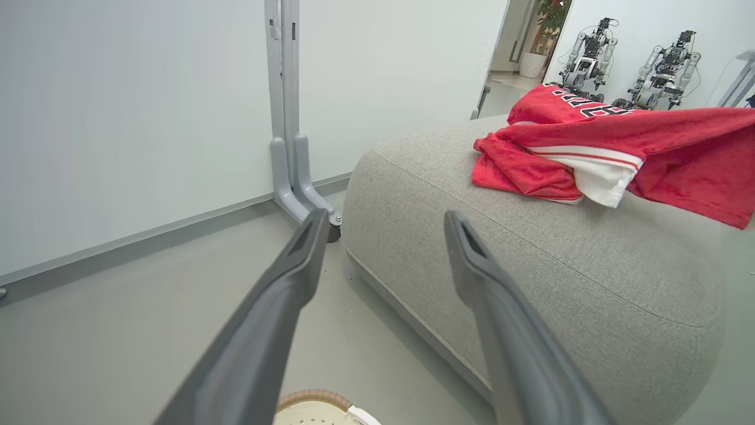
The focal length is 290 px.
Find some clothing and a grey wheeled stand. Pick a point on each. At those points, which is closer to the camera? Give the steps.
Clothing: at (578, 148), depth ≈ 34.5 cm
Grey wheeled stand: at (297, 196), depth ≈ 83.0 cm
Compare the depths: 34.5 < 83.0
Closer: clothing
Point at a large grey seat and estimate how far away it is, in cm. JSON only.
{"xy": [614, 272], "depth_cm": 30.1}
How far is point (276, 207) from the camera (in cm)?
86.1
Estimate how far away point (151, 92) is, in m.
0.511
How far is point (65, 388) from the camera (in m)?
0.407
